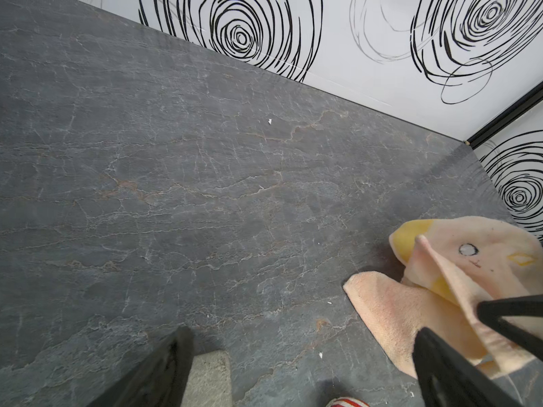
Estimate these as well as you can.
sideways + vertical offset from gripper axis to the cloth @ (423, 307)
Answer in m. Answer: right 0.139 m / down 0.135 m
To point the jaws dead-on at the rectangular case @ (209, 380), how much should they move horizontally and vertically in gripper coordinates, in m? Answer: left 0.073 m / down 0.099 m
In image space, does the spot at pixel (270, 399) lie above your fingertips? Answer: no
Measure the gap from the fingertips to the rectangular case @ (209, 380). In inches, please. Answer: 5.0 in
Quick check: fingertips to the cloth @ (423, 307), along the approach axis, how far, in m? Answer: 0.128 m
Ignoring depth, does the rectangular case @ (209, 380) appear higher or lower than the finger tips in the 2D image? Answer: lower
